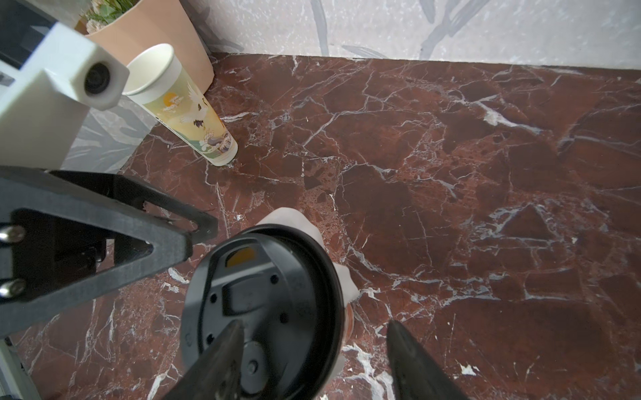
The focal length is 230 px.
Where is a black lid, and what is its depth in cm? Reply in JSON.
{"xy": [265, 281], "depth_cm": 10.4}
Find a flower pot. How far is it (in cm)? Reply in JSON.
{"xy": [157, 22], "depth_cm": 41.3}
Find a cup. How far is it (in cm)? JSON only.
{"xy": [159, 85], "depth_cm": 28.4}
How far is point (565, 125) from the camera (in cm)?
28.0
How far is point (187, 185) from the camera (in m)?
0.431
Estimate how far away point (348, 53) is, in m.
0.462
